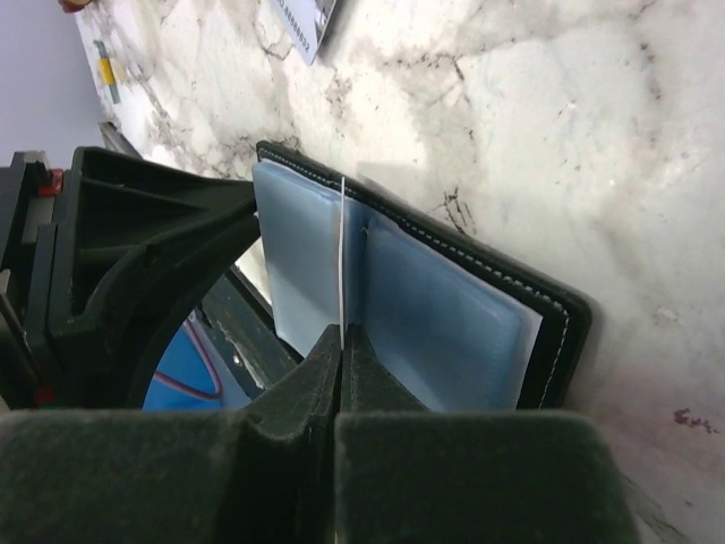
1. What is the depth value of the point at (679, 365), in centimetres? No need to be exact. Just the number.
9
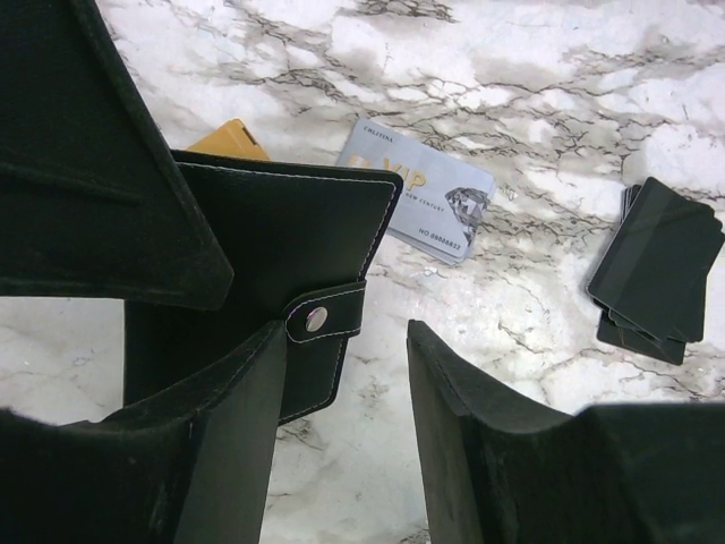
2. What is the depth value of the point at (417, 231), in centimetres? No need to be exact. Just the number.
25
